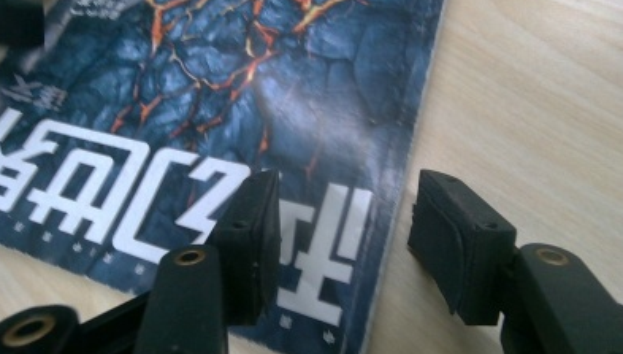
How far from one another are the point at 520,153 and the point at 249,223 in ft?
0.303

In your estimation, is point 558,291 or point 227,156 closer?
point 558,291

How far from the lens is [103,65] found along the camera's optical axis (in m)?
0.151

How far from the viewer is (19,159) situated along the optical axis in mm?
138

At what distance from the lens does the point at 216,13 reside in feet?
0.476

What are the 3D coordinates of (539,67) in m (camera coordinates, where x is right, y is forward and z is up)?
(0.081, 0.120, 0.039)

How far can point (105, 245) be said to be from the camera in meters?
0.107

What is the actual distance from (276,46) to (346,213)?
6.9 centimetres

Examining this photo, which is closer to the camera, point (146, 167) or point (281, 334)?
point (281, 334)

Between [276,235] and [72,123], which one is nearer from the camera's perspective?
[276,235]

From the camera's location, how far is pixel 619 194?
0.101 meters

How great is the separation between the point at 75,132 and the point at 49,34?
7.1cm

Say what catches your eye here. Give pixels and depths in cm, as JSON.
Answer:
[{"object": "cover", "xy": [259, 78], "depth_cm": 12.0}]

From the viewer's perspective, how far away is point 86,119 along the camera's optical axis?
138mm

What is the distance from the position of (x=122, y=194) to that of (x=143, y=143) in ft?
0.064

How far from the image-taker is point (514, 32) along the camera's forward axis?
0.417 feet

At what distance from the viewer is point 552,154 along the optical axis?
4.27 inches

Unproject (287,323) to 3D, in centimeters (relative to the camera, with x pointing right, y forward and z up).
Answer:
(-0.6, 8.7, -3.7)
